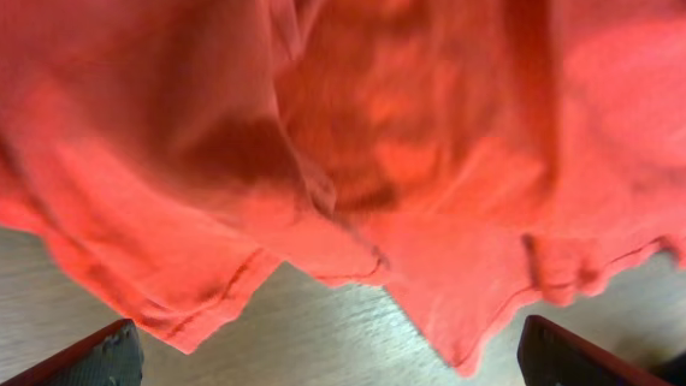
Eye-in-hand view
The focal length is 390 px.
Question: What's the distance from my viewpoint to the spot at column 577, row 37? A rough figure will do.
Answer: 10 inches

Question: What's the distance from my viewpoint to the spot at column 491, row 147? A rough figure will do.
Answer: 9 inches

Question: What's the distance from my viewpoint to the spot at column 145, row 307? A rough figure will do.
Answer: 7 inches

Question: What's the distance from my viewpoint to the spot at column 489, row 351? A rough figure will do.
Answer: 11 inches

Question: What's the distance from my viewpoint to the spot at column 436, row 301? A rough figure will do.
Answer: 10 inches

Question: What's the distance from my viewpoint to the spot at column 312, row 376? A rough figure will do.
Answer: 9 inches

